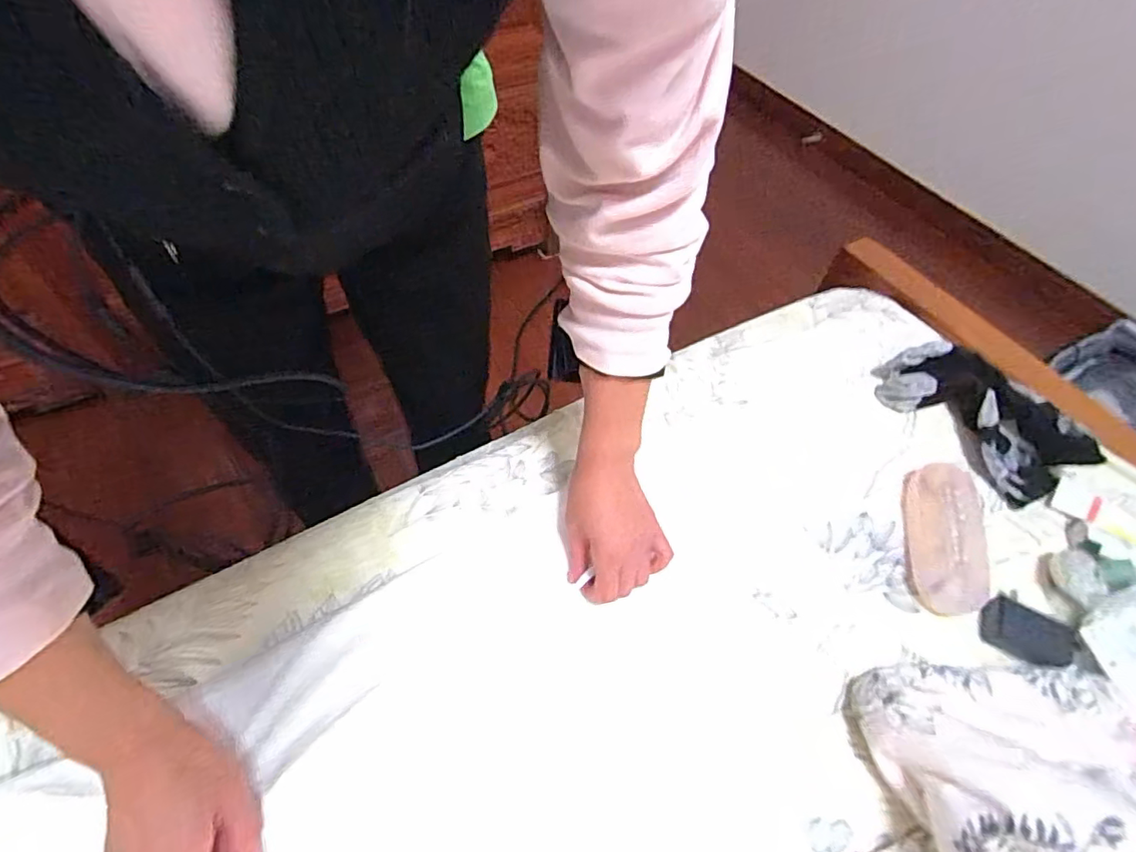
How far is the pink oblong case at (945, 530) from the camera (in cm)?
54.0
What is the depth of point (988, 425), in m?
0.601
